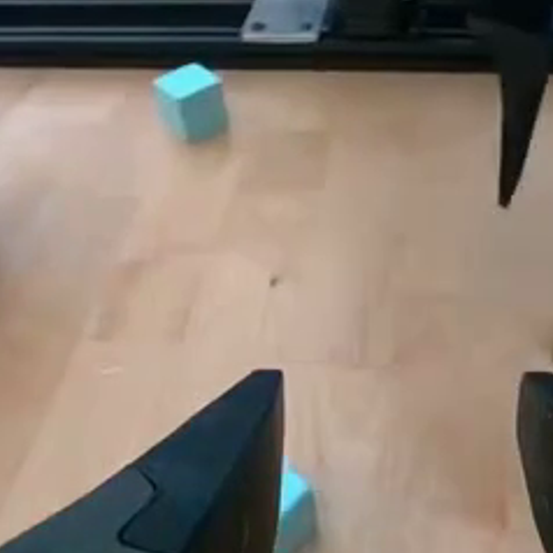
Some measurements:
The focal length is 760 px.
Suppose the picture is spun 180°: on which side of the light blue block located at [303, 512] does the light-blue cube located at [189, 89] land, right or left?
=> right
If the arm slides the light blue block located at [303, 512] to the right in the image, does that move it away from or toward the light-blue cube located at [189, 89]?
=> away from
